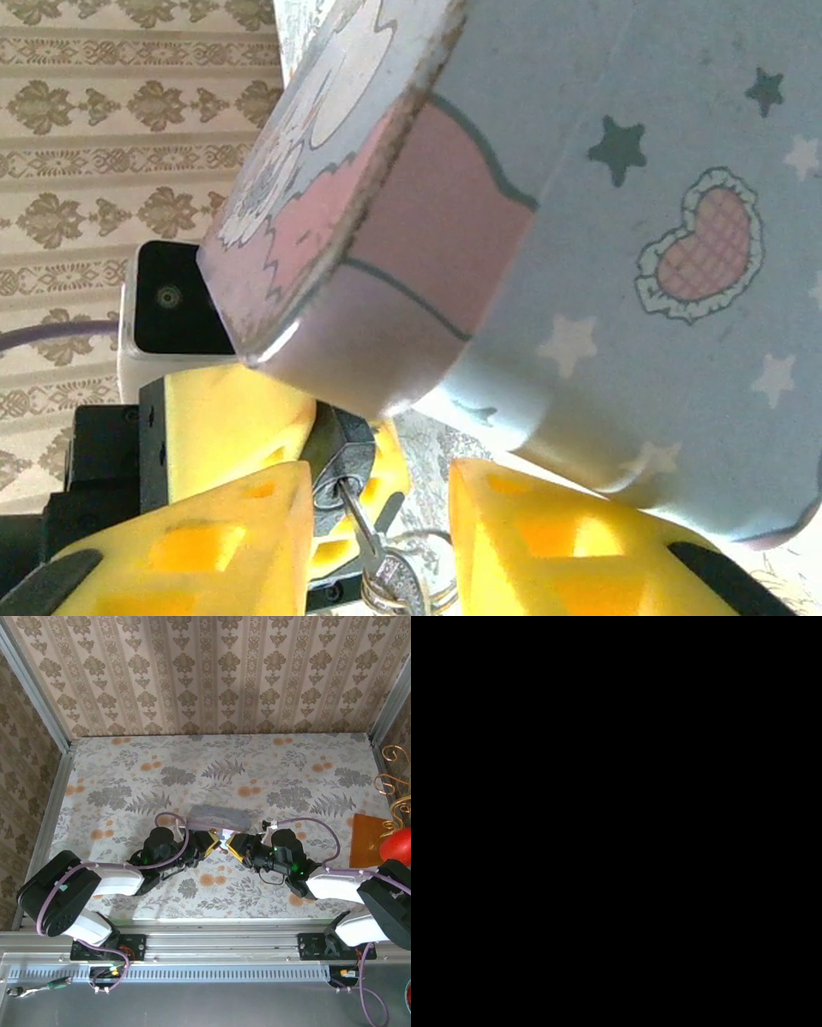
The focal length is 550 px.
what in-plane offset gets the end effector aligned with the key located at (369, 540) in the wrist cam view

left: 0.3 cm / down: 4.3 cm

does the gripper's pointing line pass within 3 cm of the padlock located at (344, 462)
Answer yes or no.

yes

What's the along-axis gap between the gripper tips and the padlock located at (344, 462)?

1.9 cm

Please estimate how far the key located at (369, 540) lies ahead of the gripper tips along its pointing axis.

2.5 cm

